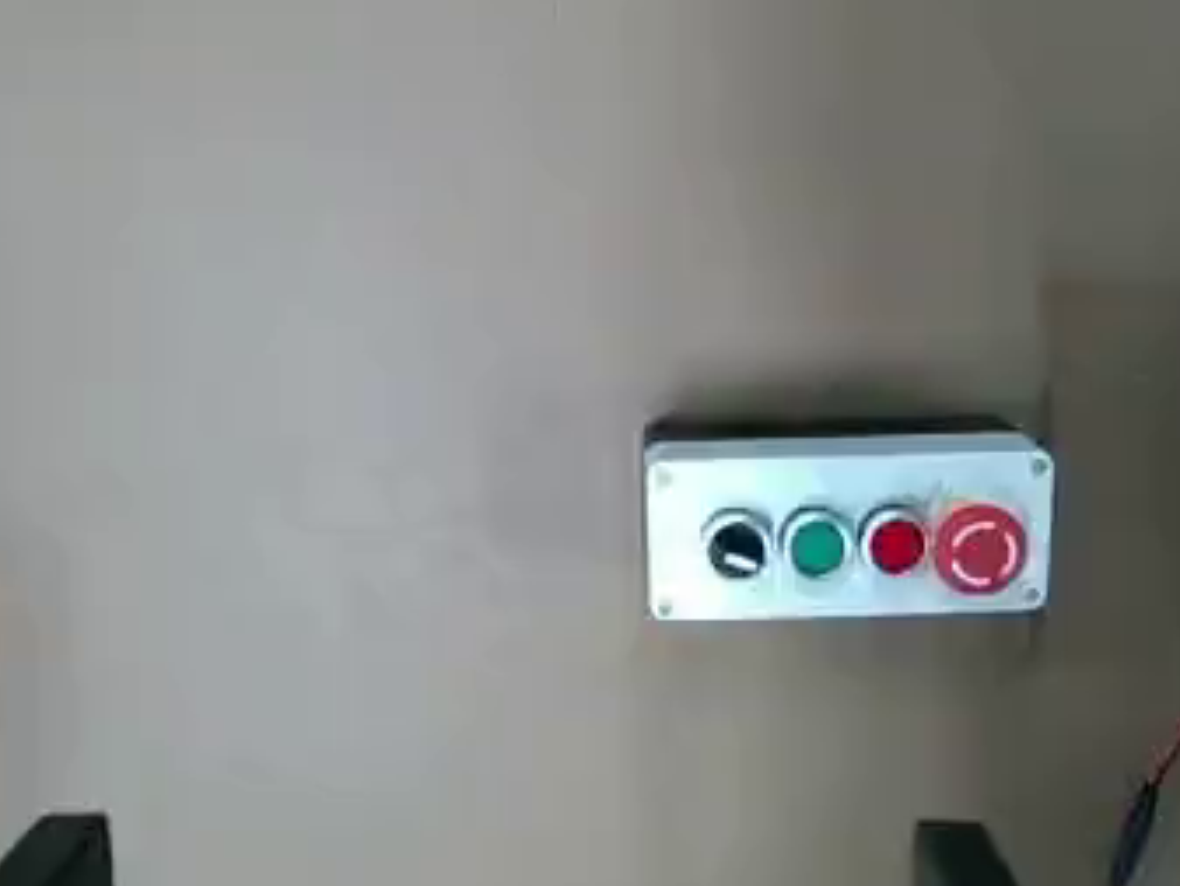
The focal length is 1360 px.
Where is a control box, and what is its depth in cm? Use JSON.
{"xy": [793, 523], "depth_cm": 56.7}
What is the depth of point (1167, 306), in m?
0.619
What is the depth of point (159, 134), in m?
0.603
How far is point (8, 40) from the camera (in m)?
0.594
